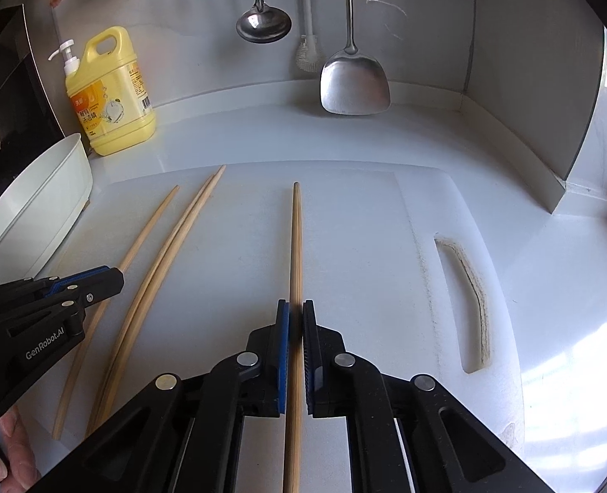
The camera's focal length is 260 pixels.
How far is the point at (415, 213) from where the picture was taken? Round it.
0.18 meters.

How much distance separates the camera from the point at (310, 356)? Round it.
0.08 meters.

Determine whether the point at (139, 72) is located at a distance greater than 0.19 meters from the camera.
Yes.

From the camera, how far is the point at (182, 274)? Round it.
0.16 meters.

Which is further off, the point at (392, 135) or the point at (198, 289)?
The point at (392, 135).

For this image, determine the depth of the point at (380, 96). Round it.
0.29 meters.

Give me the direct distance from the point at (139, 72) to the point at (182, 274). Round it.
0.37 meters.

